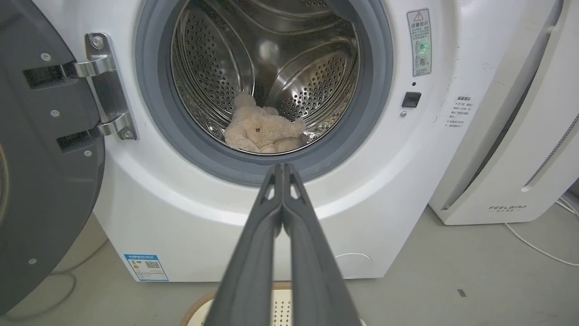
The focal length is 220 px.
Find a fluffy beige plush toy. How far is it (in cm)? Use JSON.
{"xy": [260, 131], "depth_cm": 47.2}
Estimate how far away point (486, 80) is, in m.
0.286
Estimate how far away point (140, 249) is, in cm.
44.2
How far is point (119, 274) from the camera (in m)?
0.553
